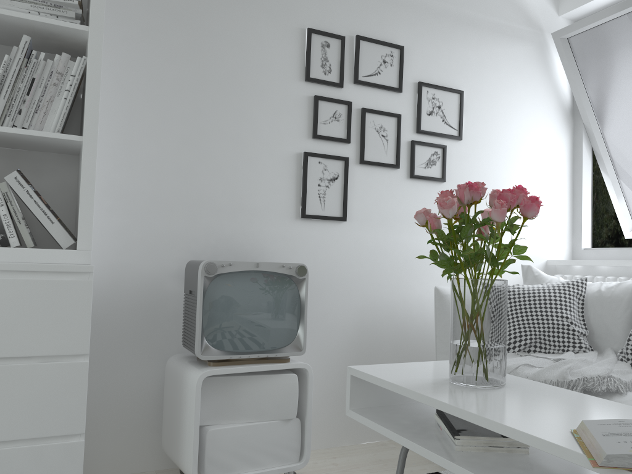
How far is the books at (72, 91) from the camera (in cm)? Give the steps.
Endpoints: (86, 57), (58, 133)
Real span ≈ 28.7 cm
Span in the image = √((86 − 58)² + (133 − 57)²) = 81 px
Focal length ≈ 550 px
Distance from the camera = focal length × real span / span in the image = 550 × 28.7 / 81 = 194.9 cm
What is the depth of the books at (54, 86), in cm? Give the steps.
Endpoints: (66, 53), (36, 130)
Real span ≈ 29.0 cm
Span in the image = √((66 − 36)² + (130 − 53)²) = 83 px
Distance from the camera = focal length × real span / span in the image = 550 × 29.0 / 83 = 192.2 cm
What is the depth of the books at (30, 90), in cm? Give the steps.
Endpoints: (44, 53), (15, 127)
Real span ≈ 27.4 cm
Span in the image = √((44 − 15)² + (127 − 53)²) = 79 px
Distance from the camera = focal length × real span / span in the image = 550 × 27.4 / 79 = 190.8 cm
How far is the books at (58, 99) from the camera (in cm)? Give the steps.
Endpoints: (71, 60), (45, 131)
Real span ≈ 26.6 cm
Span in the image = √((71 − 45)² + (131 − 60)²) = 76 px
Distance from the camera = focal length × real span / span in the image = 550 × 26.6 / 76 = 192.5 cm
